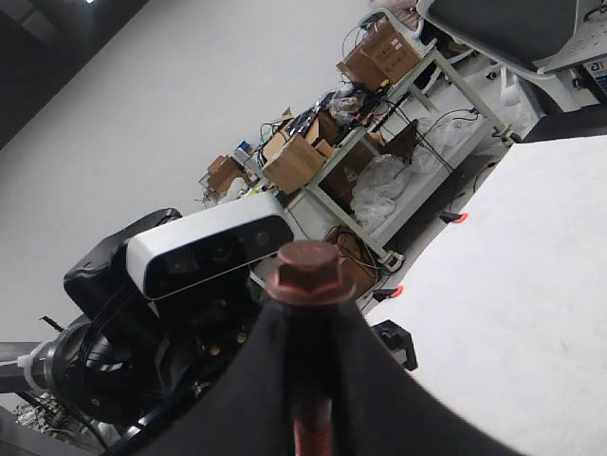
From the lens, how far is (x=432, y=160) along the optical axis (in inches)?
101.30

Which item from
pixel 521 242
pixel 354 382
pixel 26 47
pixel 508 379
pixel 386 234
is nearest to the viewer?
pixel 354 382

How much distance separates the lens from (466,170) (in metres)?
2.495

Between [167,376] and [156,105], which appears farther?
[156,105]

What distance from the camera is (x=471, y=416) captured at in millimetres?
451

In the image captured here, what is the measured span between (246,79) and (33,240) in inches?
72.47

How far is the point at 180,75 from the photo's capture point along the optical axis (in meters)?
3.395

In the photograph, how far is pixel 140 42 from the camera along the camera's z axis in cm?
336.8

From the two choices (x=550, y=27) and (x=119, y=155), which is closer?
(x=550, y=27)

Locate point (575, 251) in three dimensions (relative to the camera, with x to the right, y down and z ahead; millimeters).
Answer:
(288, 44, 506)

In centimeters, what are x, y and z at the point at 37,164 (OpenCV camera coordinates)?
(-183.7, -30.8, 320.6)

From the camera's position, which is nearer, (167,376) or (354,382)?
(354,382)

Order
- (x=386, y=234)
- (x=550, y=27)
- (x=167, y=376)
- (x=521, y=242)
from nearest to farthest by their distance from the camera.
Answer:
(x=167, y=376) → (x=521, y=242) → (x=550, y=27) → (x=386, y=234)

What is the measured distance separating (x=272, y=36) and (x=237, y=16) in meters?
0.291

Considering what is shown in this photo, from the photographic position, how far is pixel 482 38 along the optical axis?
1333mm

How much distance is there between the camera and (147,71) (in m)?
3.365

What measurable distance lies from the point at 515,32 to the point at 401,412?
1.396 metres

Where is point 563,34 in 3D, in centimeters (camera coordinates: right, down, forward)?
(64.6, -44.1, 118.3)

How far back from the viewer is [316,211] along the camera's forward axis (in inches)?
98.95

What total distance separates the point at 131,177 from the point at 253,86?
1097 millimetres

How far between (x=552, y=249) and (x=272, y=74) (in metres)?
3.196

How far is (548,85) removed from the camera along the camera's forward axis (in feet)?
4.214

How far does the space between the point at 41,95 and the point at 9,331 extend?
1606 mm
